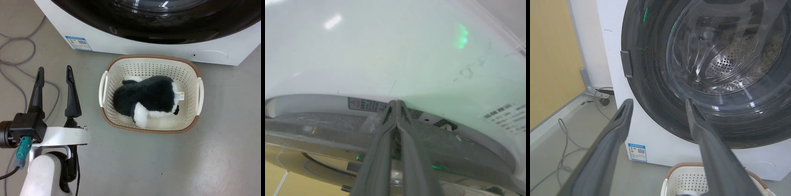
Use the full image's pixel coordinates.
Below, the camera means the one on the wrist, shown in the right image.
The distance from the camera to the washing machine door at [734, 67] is 343 millimeters.
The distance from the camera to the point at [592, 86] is 1023 millimeters.
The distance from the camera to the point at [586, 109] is 944 millimeters.
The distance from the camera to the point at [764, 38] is 294 millimeters.
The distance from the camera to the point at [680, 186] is 464 millimeters.
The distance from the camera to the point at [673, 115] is 364 millimeters.
